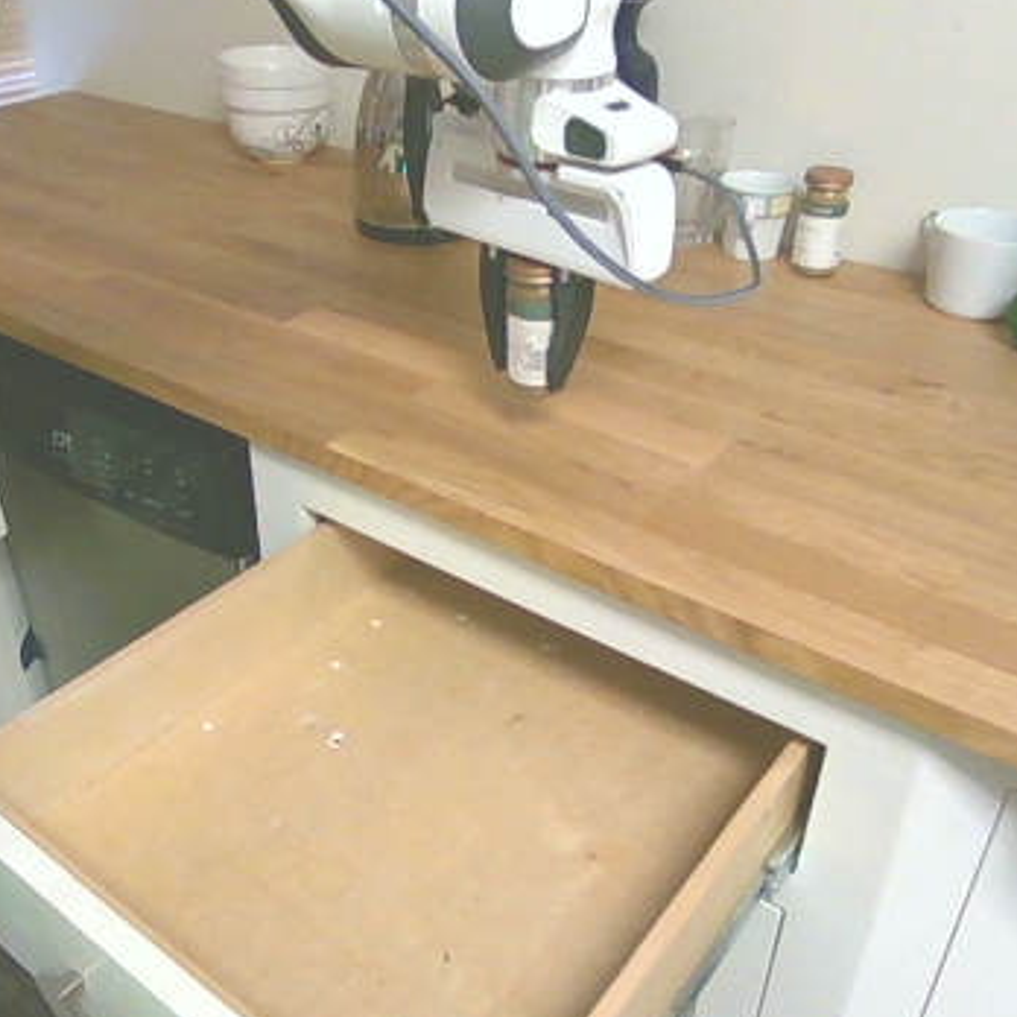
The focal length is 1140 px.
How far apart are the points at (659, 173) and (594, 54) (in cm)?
8.3
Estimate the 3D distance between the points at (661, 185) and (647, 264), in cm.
4.9
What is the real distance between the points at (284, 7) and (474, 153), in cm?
17.2
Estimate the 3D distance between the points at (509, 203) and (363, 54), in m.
0.16
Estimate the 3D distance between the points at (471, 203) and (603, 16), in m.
0.16
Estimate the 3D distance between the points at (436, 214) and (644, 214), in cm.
18.4
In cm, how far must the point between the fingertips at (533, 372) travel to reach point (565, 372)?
3.1
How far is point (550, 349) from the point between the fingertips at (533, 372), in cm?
4.0
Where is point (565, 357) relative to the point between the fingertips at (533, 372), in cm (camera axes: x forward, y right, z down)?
-3.5, 1.9, -0.7
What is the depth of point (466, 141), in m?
0.79
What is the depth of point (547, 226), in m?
0.77
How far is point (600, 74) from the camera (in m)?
0.71
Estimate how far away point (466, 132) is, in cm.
79.0
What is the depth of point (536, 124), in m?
0.71
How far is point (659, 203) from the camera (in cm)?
71.4
